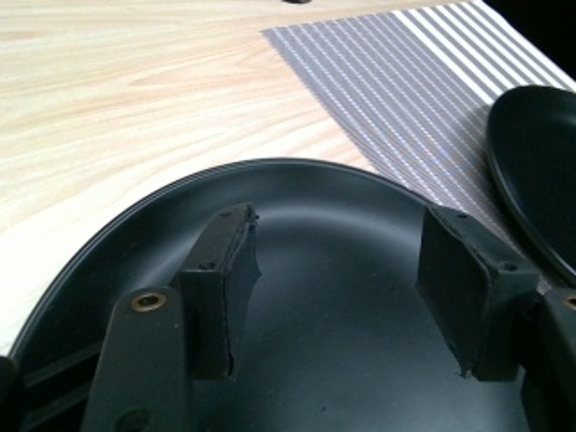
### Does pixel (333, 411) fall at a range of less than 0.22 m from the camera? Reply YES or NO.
YES

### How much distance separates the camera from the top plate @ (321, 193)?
roughly 0.19 m

